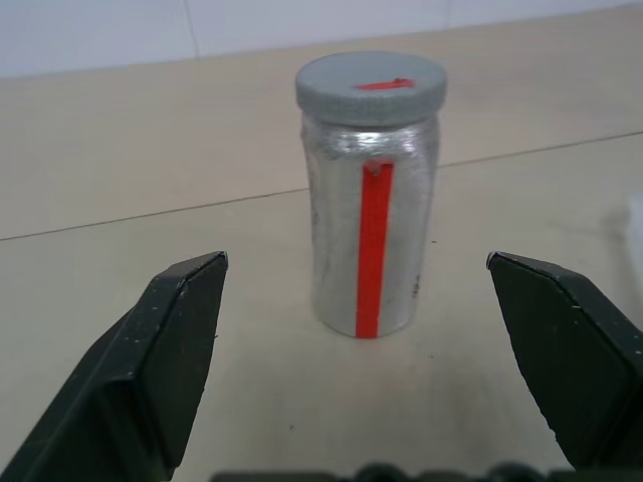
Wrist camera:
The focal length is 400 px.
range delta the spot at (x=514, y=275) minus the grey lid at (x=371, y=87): -3 centimetres
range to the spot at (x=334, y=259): 16 centimetres
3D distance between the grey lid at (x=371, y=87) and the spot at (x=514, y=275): 7 centimetres
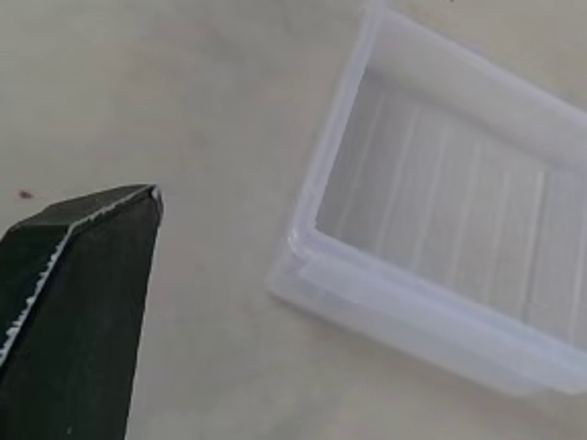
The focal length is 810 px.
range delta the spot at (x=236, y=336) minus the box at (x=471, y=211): -5 centimetres
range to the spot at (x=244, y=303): 23 centimetres
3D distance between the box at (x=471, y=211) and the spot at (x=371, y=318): 6 centimetres
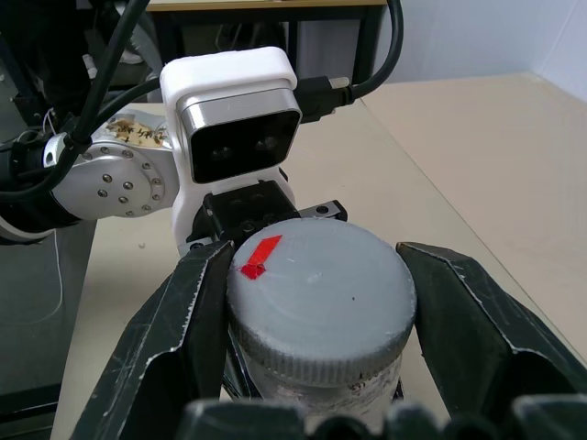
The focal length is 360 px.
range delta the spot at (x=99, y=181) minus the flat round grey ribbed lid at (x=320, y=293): 13 centimetres
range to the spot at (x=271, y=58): 13 centimetres
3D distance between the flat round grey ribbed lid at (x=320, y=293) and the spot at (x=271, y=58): 9 centimetres
